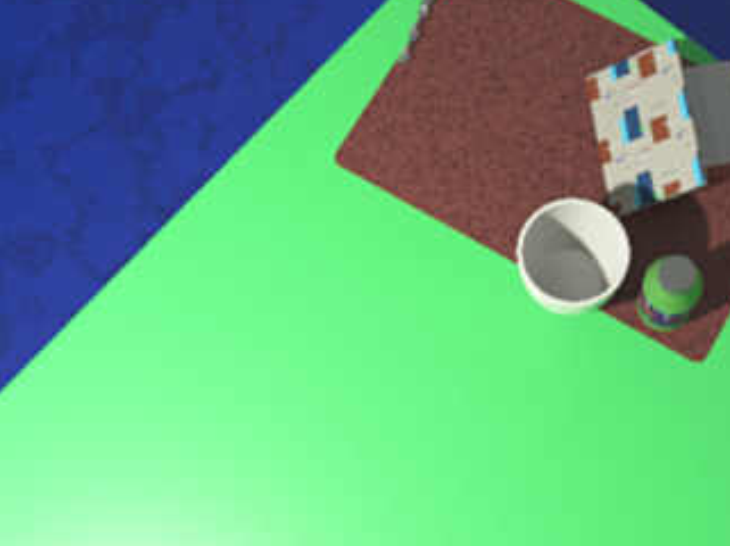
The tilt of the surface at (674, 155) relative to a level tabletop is 38°.
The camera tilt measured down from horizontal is 73°.
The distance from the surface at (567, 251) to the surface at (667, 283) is 136 mm.
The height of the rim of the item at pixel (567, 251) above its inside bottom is 86 mm.
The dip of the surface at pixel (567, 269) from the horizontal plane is 0°.
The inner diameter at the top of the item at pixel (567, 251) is 86 mm.
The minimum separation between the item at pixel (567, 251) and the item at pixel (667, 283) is 18 mm.
